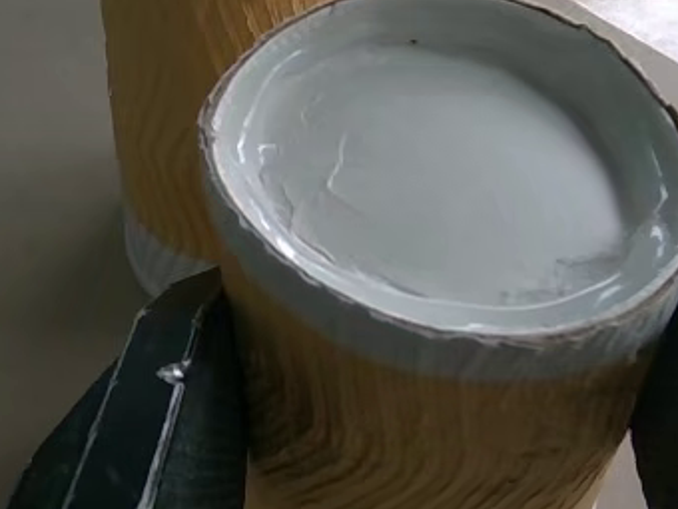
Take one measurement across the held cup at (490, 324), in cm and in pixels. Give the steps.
Actual size ≈ 4.4 cm
Edge pixels: (241, 342), (672, 311)
Size in pixels = sqrt((672 - 241)^2 + (342 - 311)^2) = 432 px
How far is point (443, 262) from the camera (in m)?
0.076
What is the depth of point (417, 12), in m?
0.099
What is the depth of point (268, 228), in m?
0.077
